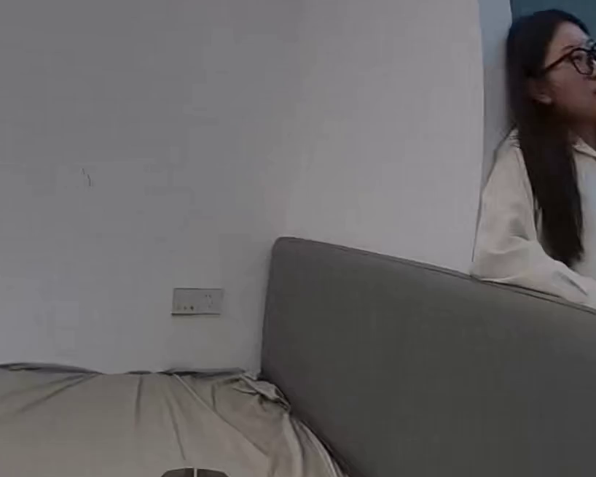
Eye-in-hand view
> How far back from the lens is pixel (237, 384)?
approximately 1315 millimeters
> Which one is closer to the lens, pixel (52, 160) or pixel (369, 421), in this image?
pixel (369, 421)
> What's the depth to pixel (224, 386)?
approximately 1284 millimeters
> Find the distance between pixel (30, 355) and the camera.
approximately 1115 millimeters
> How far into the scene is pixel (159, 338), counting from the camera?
approximately 1315 millimeters
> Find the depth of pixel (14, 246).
approximately 1078 millimeters
